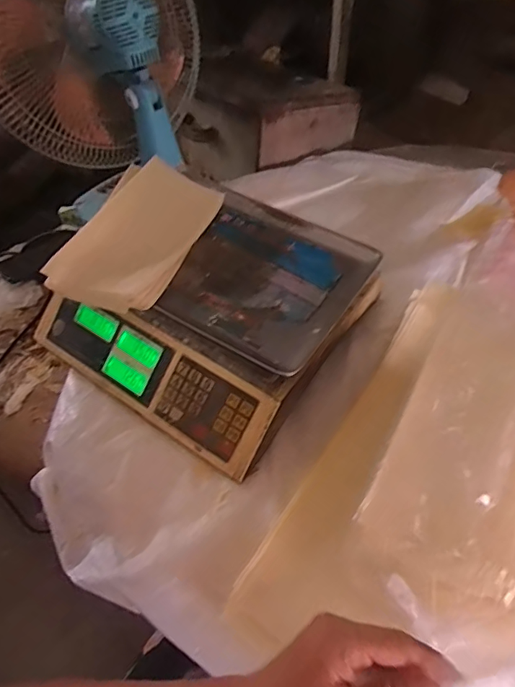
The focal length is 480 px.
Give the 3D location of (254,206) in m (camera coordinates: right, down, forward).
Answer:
(-0.003, -0.190, 0.659)

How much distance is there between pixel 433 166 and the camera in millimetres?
859

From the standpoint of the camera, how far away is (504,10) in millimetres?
1056

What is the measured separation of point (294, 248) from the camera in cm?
61.4

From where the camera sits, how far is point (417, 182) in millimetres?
832

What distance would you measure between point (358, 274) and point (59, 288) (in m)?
0.340

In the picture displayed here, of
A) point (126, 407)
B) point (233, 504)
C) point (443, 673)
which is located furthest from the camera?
point (126, 407)

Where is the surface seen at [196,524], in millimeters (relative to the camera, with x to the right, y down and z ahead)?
(-62, 182, 482)

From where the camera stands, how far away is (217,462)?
1.680 feet

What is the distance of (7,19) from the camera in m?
0.722

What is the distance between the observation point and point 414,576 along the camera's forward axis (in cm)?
34.5

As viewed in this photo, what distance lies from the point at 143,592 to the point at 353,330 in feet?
1.282

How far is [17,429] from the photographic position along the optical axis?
0.663 m

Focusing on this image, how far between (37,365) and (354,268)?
493mm

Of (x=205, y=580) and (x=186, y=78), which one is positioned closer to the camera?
(x=205, y=580)

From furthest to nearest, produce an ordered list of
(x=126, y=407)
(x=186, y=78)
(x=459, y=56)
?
1. (x=459, y=56)
2. (x=186, y=78)
3. (x=126, y=407)

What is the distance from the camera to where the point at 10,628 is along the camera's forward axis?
93.0cm

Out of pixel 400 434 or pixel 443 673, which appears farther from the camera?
pixel 400 434

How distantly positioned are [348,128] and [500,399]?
2.574 ft

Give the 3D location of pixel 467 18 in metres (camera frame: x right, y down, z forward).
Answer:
(0.476, -0.738, 1.084)

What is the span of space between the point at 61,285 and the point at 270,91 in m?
0.621

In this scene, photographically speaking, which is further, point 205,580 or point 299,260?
point 299,260

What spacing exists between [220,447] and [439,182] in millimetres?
614
